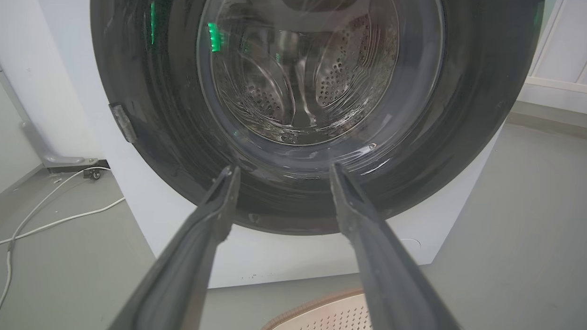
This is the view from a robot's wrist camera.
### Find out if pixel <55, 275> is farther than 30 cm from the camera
Yes.

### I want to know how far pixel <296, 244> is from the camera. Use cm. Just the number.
46

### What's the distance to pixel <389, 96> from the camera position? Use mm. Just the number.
356

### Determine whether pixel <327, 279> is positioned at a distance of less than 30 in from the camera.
Yes.

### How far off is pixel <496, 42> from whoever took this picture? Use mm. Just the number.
252

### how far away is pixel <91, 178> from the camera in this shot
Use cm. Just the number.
92

